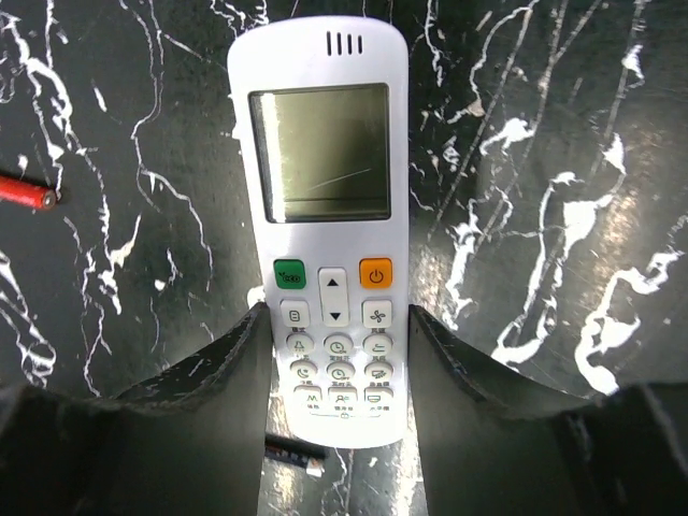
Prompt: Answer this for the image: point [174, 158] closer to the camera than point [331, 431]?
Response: nope

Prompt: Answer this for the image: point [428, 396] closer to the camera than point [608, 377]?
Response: yep

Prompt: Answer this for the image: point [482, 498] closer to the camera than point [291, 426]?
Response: yep

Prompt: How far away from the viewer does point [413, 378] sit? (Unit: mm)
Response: 130 mm

